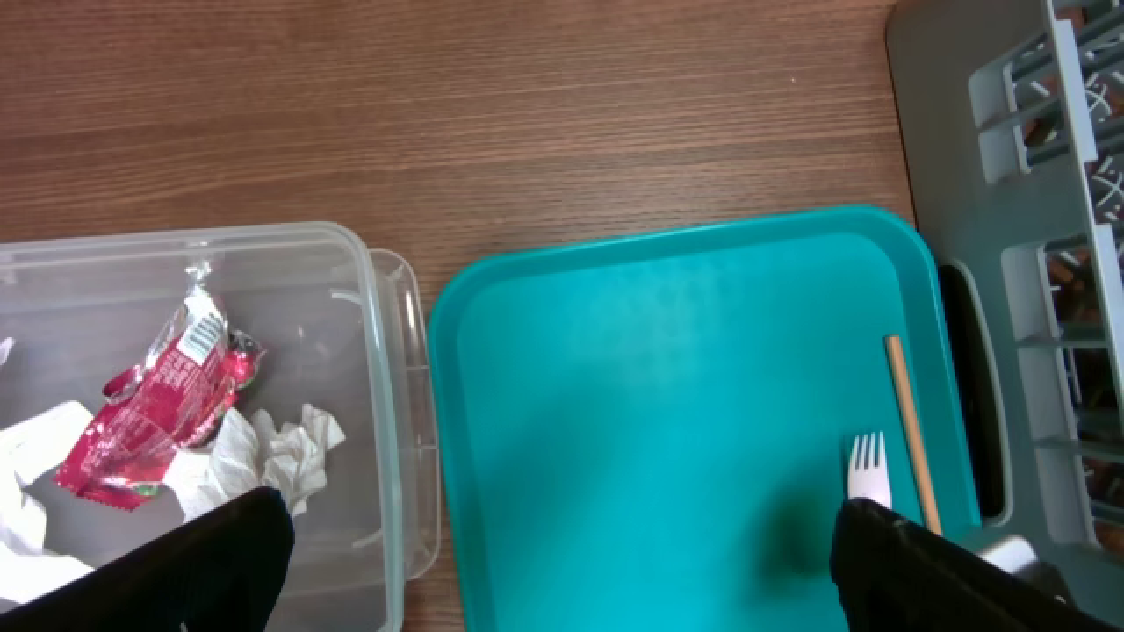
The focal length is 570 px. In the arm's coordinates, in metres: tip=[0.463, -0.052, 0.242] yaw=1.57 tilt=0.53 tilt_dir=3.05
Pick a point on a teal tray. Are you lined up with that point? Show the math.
Teal tray: pixel (661, 367)
Going straight down, the gripper lands at: (539, 404)
Error right in the picture ≈ 0.072 m
Error up in the picture ≈ 0.022 m
Picture right, in the arm's axes = (cos(yaw), sin(yaw)) = (cos(1.57), sin(1.57)) = (0.001, 1.000)
Picture up, in the arm's axes = (-sin(yaw), cos(yaw)) = (-1.000, 0.001)
Move = error right × picture right + error up × picture up = 0.072 × (0.001, 1.000) + 0.022 × (-1.000, 0.001) = (-0.022, 0.072) m
Goal = tip + move = (0.463, -0.052) + (-0.022, 0.072) = (0.441, 0.020) m
Length of the move = √((-0.022)² + 0.072²) = 0.075 m
Lined up (within 0.02 m)? 0.075 ≥ 0.02, so no
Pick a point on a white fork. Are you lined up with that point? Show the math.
White fork: pixel (868, 473)
Going straight down, the gripper lands at: (539, 404)
Error right in the picture ≈ 0.195 m
Error up in the picture ≈ -0.039 m
Picture right, in the arm's axes = (cos(yaw), sin(yaw)) = (cos(1.57), sin(1.57)) = (0.001, 1.000)
Picture up, in the arm's axes = (-sin(yaw), cos(yaw)) = (-1.000, 0.001)
Move = error right × picture right + error up × picture up = 0.195 × (0.001, 1.000) + (-0.039) × (-1.000, 0.001) = (0.039, 0.195) m
Goal = tip + move = (0.463, -0.052) + (0.039, 0.195) = (0.502, 0.143) m
Length of the move = √(0.039² + 0.195²) = 0.199 m
Lined up (within 0.02 m)? 0.199 ≥ 0.02, so no
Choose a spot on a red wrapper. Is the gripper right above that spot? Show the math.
Red wrapper: pixel (169, 397)
Going straight down, the gripper lands at: (539, 404)
Error right in the picture ≈ -0.195 m
Error up in the picture ≈ 0.004 m
Picture right, in the arm's axes = (cos(yaw), sin(yaw)) = (cos(1.57), sin(1.57)) = (0.001, 1.000)
Picture up, in the arm's axes = (-sin(yaw), cos(yaw)) = (-1.000, 0.001)
Move = error right × picture right + error up × picture up = -0.195 × (0.001, 1.000) + 0.004 × (-1.000, 0.001) = (-0.004, -0.195) m
Goal = tip + move = (0.463, -0.052) + (-0.004, -0.195) = (0.459, -0.247) m
Length of the move = √((-0.004)² + (-0.195)²) = 0.195 m
Lined up (within 0.02 m)? 0.195 ≥ 0.02, so no
